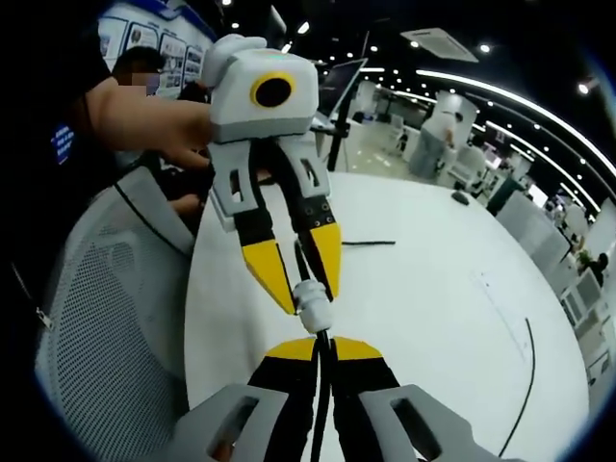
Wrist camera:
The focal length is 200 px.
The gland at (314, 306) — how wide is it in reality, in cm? 2.0 centimetres
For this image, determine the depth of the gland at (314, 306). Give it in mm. 113 millimetres
